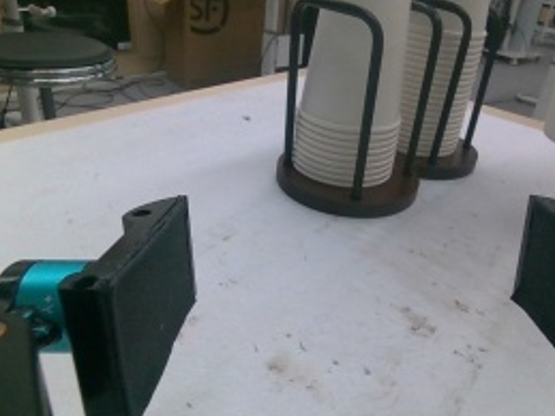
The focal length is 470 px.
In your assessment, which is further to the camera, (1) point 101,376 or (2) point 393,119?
(2) point 393,119

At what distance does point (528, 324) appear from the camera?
0.23 m

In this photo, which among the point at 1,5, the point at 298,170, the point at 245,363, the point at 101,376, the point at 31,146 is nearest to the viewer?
the point at 101,376

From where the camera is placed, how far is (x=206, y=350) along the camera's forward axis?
0.670 ft

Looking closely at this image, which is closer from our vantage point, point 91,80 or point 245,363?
point 245,363

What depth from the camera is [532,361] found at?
20.8 cm

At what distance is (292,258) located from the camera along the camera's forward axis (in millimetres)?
267

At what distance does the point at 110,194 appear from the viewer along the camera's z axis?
1.039 ft

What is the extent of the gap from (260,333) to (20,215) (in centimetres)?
17.0

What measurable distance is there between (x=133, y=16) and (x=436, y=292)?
2.82 metres

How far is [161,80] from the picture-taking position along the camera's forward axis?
2783mm

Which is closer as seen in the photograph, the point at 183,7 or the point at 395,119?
the point at 395,119

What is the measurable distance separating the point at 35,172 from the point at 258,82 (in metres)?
0.31

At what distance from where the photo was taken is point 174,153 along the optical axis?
1.248 feet

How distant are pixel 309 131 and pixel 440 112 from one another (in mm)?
119

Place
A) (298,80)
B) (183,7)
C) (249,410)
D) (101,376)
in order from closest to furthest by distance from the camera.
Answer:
(101,376), (249,410), (298,80), (183,7)

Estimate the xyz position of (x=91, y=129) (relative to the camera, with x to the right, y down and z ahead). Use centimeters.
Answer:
(-15.7, -6.6, 41.0)

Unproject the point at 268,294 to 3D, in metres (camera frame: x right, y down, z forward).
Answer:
(-0.004, 0.045, 0.238)

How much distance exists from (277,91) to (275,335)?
39.5 centimetres

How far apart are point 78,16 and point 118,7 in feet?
0.72

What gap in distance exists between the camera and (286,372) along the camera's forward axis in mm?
196

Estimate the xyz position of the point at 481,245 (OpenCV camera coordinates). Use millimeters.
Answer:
(133, 24, 293)

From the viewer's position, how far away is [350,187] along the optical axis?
0.32 m
